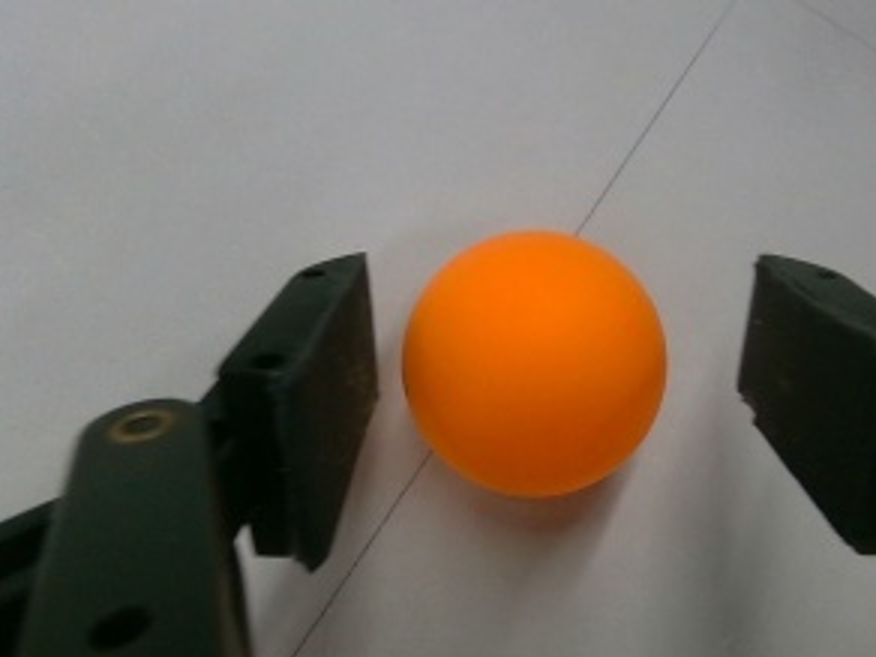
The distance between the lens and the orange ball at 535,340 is 0.083 m.
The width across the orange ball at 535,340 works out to 0.038 m.
